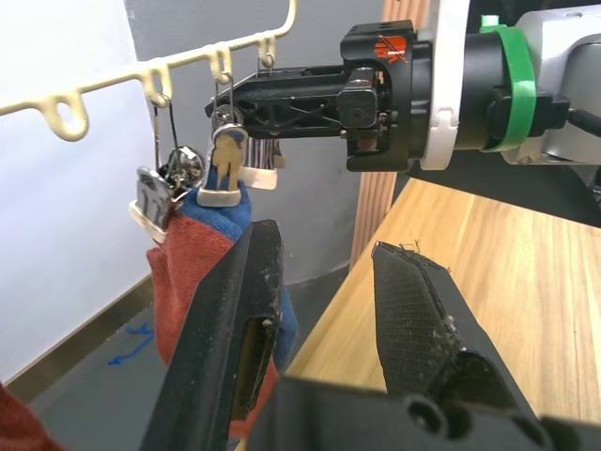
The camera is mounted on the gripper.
(1) Please report the distance between the lens and the point at (531, 17). [inches]
Solution: The estimated depth of the point at (531, 17) from the camera is 5 in.
(2) quick check: the point at (471, 224) or the point at (463, 302) closer to cam?
Solution: When the point at (471, 224) and the point at (463, 302) are compared by distance to the camera, the closer is the point at (463, 302).
(3) What's the depth of the point at (554, 350) in this frame, in inches?
Solution: The distance between the lens and the point at (554, 350) is 12 in.
(4) Tell me if the point at (255, 310) is beyond 1 in from the camera.
Solution: yes
(5) When you look at this picture and think about how far things are from the camera, which would you say is nearer, the point at (272, 309) or the point at (419, 212)?
Solution: In the depth comparison of the point at (272, 309) and the point at (419, 212), the closer one is the point at (272, 309).
(6) Let me check the distance from the point at (531, 17) to the point at (463, 302). [inches]
Solution: The actual distance between the point at (531, 17) and the point at (463, 302) is close to 5 in.
